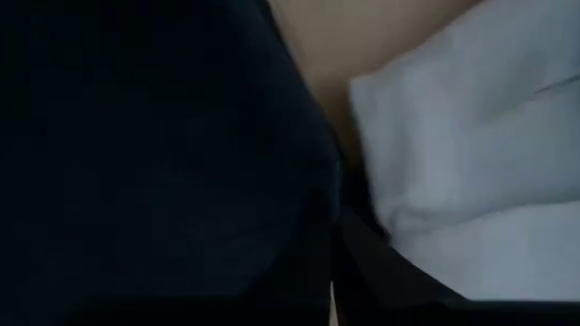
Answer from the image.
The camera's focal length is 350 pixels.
In camera coordinates, pixel (540,90) has a depth of 14 centimetres.
From pixel (462,79) to the white garment at (487,125) it is 2 centimetres.
From where the picture was taken, pixel (21,293) is about 14 centimetres away.
By my estimate, the white garment at (487,125) is 14 centimetres from the camera.
The z-distance from the camera to pixel (109,296) is 15 centimetres.
The camera is separated from pixel (3,26) by 12 centimetres.
Measured from the camera, pixel (462,79) is 14 centimetres away.
